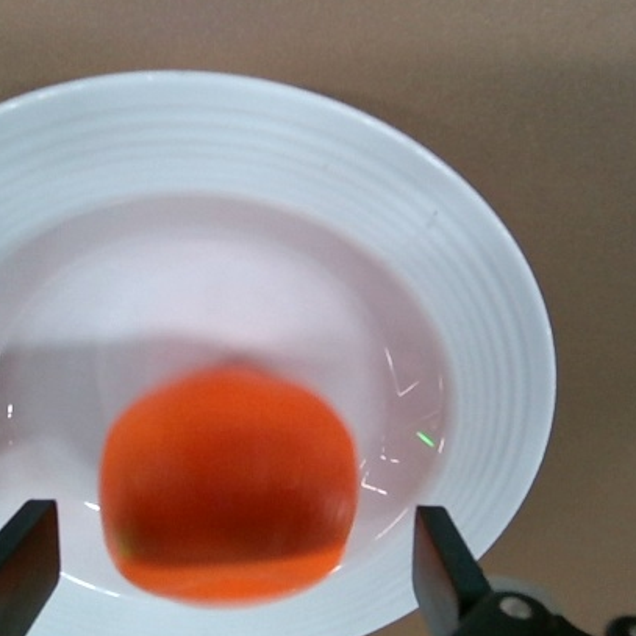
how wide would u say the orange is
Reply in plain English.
3.2 in or so.
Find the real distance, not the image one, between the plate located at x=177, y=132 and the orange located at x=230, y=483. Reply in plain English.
It's about 3.7 in.
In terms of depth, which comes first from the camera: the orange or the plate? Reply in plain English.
The plate is closer.
